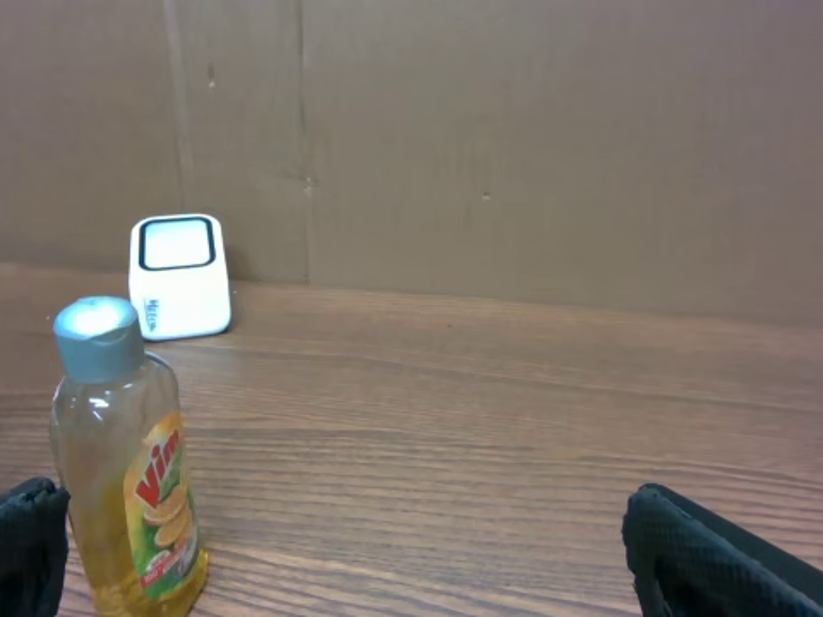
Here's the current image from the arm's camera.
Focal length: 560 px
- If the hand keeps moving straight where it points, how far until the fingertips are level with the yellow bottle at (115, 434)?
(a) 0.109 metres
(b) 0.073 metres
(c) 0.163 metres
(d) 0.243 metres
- (a)
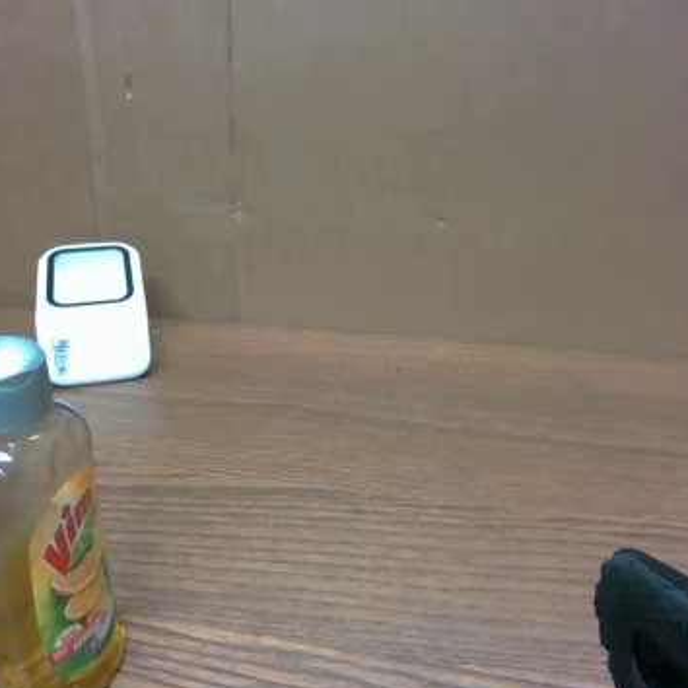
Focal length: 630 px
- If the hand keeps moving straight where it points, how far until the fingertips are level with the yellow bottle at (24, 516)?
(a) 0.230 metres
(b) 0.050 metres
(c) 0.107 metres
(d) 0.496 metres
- (c)
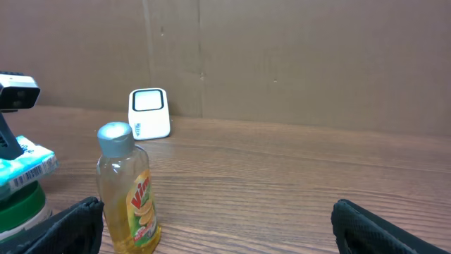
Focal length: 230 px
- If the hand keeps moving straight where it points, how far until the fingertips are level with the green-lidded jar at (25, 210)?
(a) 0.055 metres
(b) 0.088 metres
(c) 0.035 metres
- (b)
